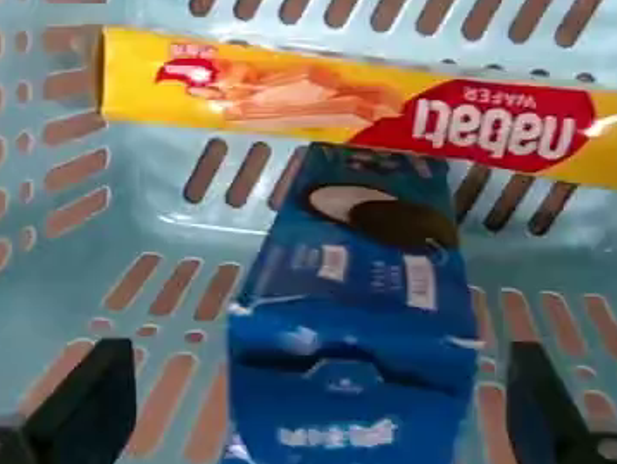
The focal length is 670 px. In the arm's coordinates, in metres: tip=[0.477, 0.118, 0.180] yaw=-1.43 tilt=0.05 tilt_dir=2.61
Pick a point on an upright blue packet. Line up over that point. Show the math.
Upright blue packet: pixel (349, 361)
Going straight down, the gripper lands at: (326, 344)
Gap right in the image ~ 0.005 m
Gap up in the image ~ -0.005 m
Image right, in the arm's axes = (cos(yaw), sin(yaw)) = (cos(-1.43), sin(-1.43)) = (0.140, -0.990)
Image up, in the arm's axes = (-sin(yaw), cos(yaw)) = (0.990, 0.140)
Move = gap right * image right + gap up * image up = 0.005 * (0.140, -0.990) + (-0.005) * (0.990, 0.140) = (-0.004, -0.006) m
Goal = tip + move = (0.477, 0.118) + (-0.004, -0.006) = (0.473, 0.112) m
Length of the move = sqrt((-0.004)**2 + (-0.006)**2) = 0.007 m
Lined up before the move (within 0.02 m)? 0.007 < 0.02, so yes
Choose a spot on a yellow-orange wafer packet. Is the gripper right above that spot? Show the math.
Yellow-orange wafer packet: pixel (374, 102)
Going straight down, the gripper lands at: (326, 344)
Gap right in the image ~ 0.010 m
Gap up in the image ~ 0.050 m
Image right, in the arm's axes = (cos(yaw), sin(yaw)) = (cos(-1.43), sin(-1.43)) = (0.140, -0.990)
Image up, in the arm's axes = (-sin(yaw), cos(yaw)) = (0.990, 0.140)
Move = gap right * image right + gap up * image up = 0.010 * (0.140, -0.990) + 0.050 * (0.990, 0.140) = (0.051, -0.003) m
Goal = tip + move = (0.477, 0.118) + (0.051, -0.003) = (0.528, 0.115) m
Length of the move = sqrt(0.051**2 + (-0.003)**2) = 0.051 m
Lined up (within 0.02 m)? 0.051 >= 0.02, so no
